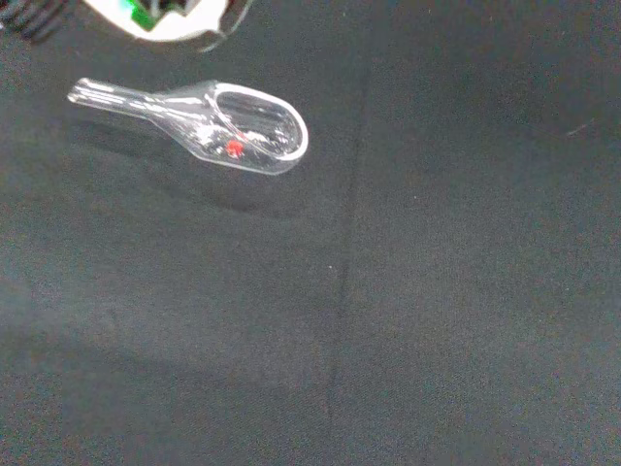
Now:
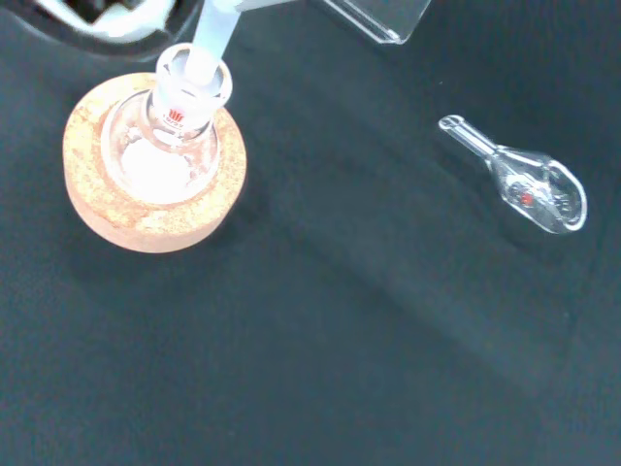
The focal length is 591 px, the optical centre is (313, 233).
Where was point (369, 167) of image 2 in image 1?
out of view
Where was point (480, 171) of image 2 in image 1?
[158, 136]
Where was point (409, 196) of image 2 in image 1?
[53, 200]
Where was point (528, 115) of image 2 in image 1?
[214, 51]
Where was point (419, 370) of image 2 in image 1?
[111, 426]
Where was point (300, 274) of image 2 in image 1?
out of view
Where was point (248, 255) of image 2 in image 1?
out of view
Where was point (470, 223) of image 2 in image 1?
[157, 203]
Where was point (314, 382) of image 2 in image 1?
out of view
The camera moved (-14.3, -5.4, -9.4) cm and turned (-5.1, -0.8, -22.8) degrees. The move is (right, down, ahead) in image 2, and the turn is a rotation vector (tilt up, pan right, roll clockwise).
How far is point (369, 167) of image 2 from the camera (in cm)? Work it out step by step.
In image 1: out of view, so can't triangulate
Depth by eye ≈ 33.7 cm
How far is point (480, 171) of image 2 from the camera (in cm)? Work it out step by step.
In image 1: (158, 136)
Lens distortion: small
With the camera's turn undone = (158, 136) rotated by (5.1, 0.8, 22.8) degrees = (224, 30)
Parallax in x = 224 − 480 = -256 px
Pixels from centre = 224 − 313 = -89 px
Depth = (focal length × move right − pixels from centre × move ahead) / parallax = (591 × (-14.3) − (-89) × (-9.4)) / (-256) = (-8451.3 − 836.6) / (-256) = -9287.9 / (-256) = 36.3 cm
